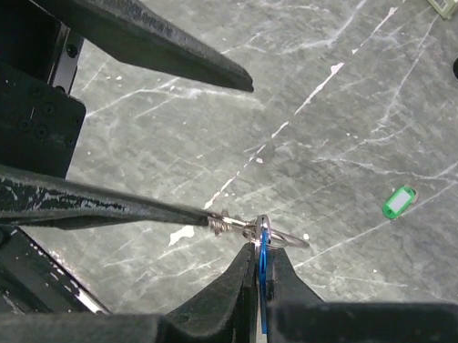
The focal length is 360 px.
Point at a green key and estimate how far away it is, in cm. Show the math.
Location: (399, 201)
Endpoints: (385, 215), (412, 188)
Apparent size = √((412 - 385)² + (215 - 188)²) = 38 px
Actual size ≈ 5.1 cm
Depth = focal length × actual size / apparent size = 360 × 5.1 / 38 = 48.3 cm
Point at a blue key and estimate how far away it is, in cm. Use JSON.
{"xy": [263, 266], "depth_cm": 11.7}
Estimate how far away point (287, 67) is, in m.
0.471
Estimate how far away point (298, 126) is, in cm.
46.4
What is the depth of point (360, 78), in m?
0.479
